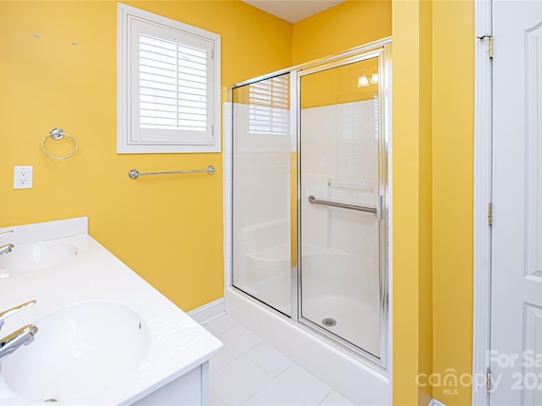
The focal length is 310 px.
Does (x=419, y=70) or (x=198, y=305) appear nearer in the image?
(x=419, y=70)

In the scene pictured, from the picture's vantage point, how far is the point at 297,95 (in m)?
1.99

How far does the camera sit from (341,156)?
2152 mm

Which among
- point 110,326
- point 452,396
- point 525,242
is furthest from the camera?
point 452,396

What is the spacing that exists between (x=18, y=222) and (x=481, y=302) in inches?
89.9

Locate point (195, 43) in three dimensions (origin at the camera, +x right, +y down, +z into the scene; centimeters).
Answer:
(-53, -113, 221)

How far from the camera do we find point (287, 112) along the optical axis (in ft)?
6.95

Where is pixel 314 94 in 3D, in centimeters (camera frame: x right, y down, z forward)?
(29, -72, 204)

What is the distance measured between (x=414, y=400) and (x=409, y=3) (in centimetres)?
176

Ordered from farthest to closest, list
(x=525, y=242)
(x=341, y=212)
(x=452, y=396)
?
(x=341, y=212) > (x=452, y=396) > (x=525, y=242)

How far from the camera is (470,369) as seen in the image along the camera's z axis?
56.0 inches

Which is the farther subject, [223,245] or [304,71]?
[223,245]

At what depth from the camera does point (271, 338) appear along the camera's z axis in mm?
2151

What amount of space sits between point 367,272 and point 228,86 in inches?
68.7

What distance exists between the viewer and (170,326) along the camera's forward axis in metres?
0.87

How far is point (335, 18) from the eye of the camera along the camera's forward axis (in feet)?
8.59

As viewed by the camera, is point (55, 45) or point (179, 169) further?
point (179, 169)

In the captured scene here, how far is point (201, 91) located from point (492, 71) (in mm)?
1766

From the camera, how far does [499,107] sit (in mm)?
1276

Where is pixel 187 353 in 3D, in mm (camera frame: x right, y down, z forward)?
(-206, 371, 769)

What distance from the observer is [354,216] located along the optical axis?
7.42 feet

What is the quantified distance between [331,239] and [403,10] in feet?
5.16

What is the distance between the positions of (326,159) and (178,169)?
3.46ft
